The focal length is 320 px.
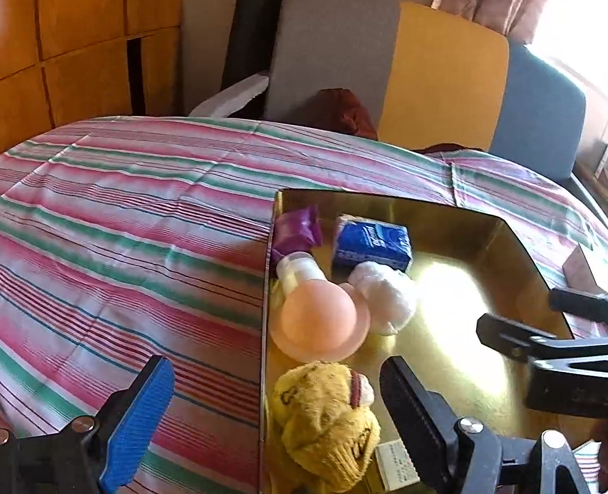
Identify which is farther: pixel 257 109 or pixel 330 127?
pixel 257 109

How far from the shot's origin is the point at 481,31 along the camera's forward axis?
2.467 ft

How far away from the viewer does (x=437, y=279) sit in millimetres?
326

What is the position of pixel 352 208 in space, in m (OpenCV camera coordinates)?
(0.052, -0.041, 0.340)

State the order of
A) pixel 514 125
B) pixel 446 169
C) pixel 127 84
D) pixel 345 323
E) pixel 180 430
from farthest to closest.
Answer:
pixel 127 84
pixel 514 125
pixel 446 169
pixel 345 323
pixel 180 430

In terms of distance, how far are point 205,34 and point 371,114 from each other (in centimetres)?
83.8

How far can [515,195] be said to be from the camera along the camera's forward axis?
1.626 ft

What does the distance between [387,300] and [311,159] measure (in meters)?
0.30

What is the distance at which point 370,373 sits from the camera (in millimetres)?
236

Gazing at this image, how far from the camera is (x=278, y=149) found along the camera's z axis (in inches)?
19.66

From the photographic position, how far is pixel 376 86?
0.92 m

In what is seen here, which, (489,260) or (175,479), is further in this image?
(489,260)

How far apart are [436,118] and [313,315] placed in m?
0.94

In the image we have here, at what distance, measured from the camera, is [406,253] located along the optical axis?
0.29 meters

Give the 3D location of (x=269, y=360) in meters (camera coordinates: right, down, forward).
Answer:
(-0.025, 0.086, 0.232)

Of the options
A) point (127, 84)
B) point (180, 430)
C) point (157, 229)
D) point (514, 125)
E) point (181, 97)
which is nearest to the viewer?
point (180, 430)

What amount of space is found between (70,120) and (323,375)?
1.02 meters

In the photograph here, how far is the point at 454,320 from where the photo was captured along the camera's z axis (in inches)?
11.25

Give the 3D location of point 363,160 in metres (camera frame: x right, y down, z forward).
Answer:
(0.099, -0.142, 0.505)

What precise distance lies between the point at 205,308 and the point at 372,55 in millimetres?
957

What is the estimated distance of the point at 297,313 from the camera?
0.23 m

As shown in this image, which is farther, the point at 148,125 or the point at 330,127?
the point at 330,127
